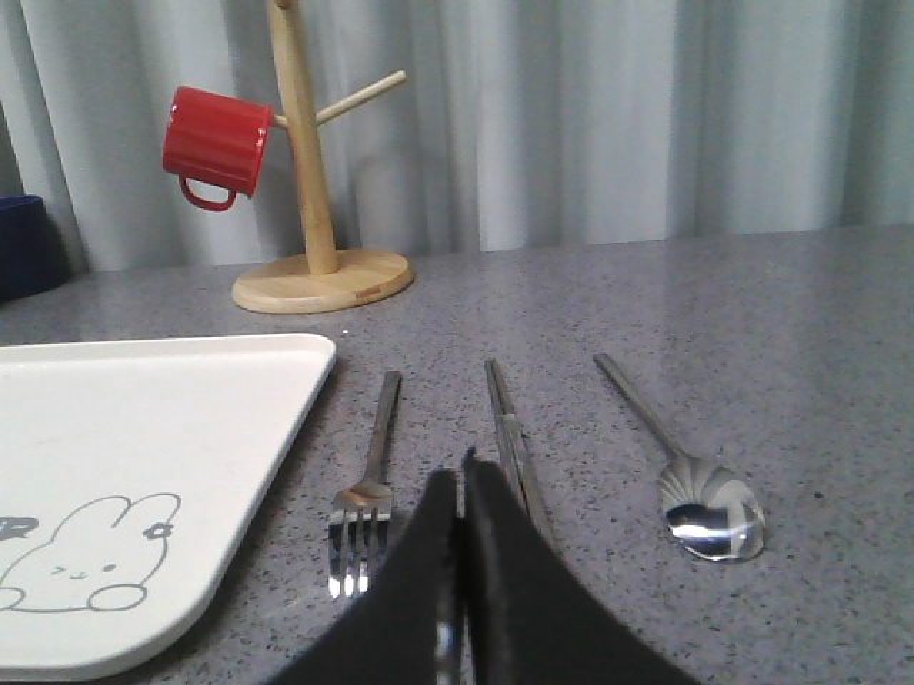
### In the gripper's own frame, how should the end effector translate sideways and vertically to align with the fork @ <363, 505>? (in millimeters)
left by 38 mm, down by 87 mm

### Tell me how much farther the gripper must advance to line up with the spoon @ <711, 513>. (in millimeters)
128 mm

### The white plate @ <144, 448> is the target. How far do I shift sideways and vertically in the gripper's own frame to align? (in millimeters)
left by 158 mm, down by 110 mm

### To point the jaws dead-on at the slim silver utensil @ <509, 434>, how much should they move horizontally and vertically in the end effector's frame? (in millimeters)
right by 23 mm, down by 99 mm

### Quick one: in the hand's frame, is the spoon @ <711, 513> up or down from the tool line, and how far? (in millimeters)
down by 89 mm

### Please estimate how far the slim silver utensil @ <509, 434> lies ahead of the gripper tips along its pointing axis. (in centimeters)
20 cm

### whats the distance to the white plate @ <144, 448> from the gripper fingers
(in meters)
0.28 m

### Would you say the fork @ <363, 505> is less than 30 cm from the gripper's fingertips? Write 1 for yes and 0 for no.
1

